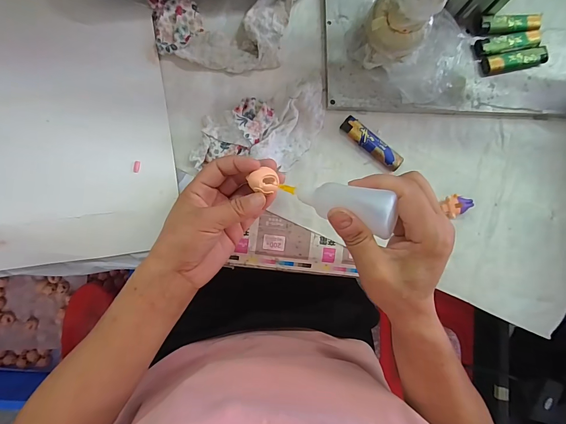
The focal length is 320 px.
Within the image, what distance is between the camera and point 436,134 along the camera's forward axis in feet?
1.251

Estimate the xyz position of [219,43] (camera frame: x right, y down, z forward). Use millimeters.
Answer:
(-70, -184, 351)

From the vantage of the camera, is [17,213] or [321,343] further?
[321,343]

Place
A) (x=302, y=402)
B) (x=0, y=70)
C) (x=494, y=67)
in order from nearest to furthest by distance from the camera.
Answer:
1. (x=302, y=402)
2. (x=0, y=70)
3. (x=494, y=67)

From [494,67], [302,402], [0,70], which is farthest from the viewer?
[494,67]

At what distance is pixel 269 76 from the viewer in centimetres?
36.8

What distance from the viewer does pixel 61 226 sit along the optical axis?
1.039 ft

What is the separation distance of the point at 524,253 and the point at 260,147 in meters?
0.334

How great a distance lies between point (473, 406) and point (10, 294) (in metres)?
0.976

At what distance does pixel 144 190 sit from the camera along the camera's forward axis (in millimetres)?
333

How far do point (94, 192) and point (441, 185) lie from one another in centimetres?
38.1

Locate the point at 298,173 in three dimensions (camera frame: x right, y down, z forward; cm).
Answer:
(1.8, -4.4, 36.1)

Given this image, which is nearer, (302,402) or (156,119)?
(302,402)

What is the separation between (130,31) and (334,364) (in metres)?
0.426

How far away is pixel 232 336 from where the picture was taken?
39.1 cm

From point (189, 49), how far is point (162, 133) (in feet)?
0.317

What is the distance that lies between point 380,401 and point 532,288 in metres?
0.227

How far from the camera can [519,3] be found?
408 millimetres

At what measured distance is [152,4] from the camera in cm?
34.6

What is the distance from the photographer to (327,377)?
1.078 ft

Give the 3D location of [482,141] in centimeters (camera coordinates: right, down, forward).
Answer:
(24.0, -8.5, 38.7)

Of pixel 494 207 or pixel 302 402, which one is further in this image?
pixel 494 207

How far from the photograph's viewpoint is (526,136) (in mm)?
391
